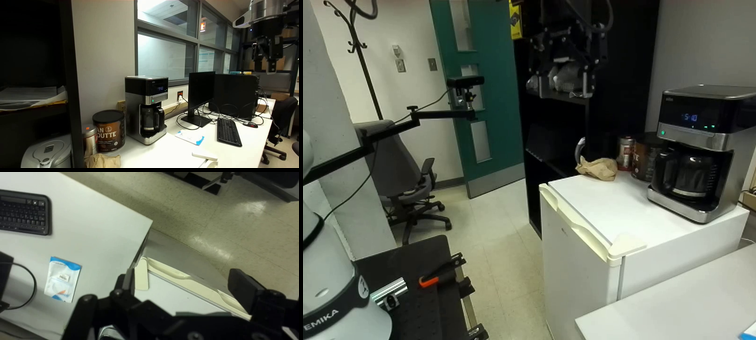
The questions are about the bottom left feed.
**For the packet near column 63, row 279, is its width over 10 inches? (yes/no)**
No

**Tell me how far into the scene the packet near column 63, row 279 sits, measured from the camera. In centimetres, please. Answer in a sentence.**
The packet near column 63, row 279 is at a depth of 82.0 centimetres.

